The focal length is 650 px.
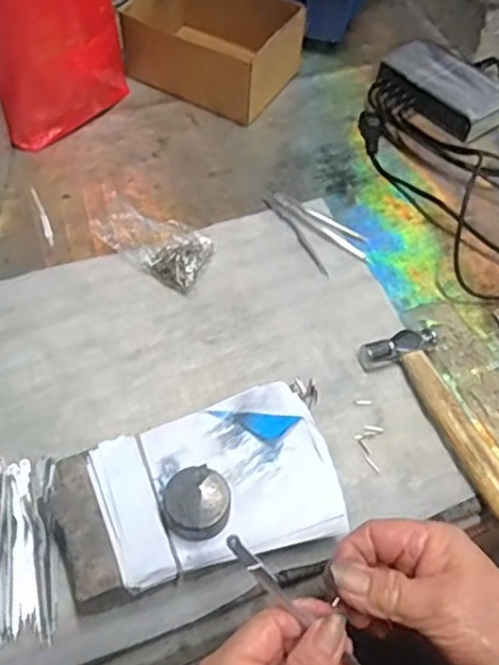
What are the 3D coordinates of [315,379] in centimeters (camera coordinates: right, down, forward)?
(4.9, 3.5, 48.8)

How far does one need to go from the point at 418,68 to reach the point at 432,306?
0.276 m

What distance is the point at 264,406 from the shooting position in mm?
419

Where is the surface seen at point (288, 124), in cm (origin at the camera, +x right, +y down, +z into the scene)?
(3.8, -20.3, 65.0)

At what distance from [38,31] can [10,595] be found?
435mm

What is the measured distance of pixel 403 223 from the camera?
23.02 inches

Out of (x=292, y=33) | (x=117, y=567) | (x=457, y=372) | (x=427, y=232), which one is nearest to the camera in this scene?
(x=117, y=567)

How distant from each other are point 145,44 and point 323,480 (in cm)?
45.7

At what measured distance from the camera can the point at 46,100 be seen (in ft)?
1.954

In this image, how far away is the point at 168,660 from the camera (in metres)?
0.377

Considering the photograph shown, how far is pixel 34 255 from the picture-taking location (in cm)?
54.1

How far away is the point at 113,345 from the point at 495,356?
297mm

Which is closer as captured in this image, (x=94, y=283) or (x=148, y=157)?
(x=94, y=283)

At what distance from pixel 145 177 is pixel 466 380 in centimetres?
32.9

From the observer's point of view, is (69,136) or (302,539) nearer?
(302,539)

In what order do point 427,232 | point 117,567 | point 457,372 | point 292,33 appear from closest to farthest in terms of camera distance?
point 117,567 → point 457,372 → point 427,232 → point 292,33

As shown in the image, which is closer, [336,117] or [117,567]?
[117,567]

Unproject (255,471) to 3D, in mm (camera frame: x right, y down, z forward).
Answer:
(3, 86, 399)

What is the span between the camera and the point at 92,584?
1.174ft

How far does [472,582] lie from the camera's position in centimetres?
30.1

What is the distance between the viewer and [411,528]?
1.065 feet

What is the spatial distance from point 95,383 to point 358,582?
248 mm

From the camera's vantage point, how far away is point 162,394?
47.5 centimetres
